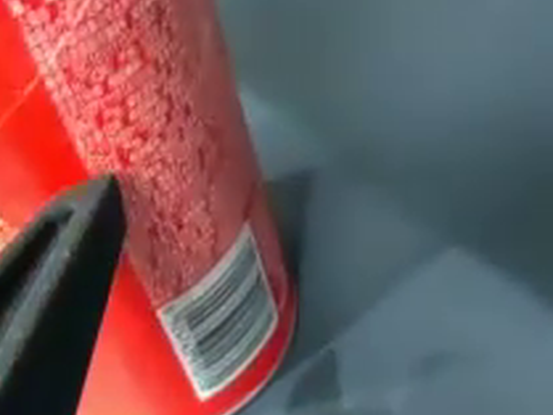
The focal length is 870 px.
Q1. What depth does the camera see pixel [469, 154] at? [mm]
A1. approximately 230mm

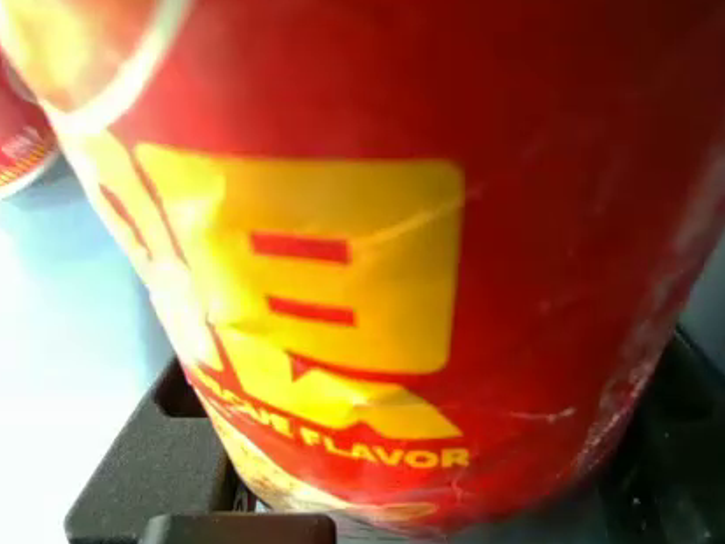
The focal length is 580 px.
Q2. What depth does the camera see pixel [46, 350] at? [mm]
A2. approximately 235mm

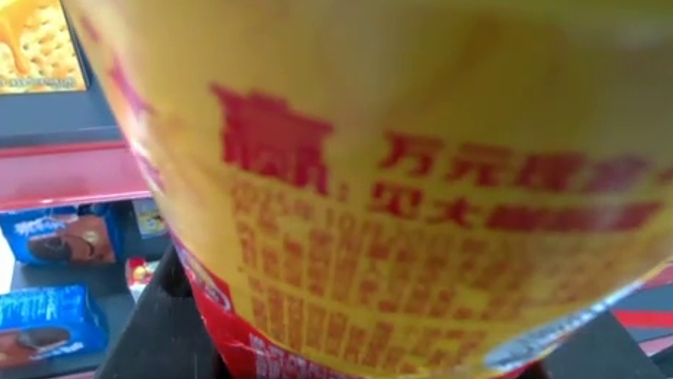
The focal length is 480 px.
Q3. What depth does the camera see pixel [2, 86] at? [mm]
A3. approximately 275mm

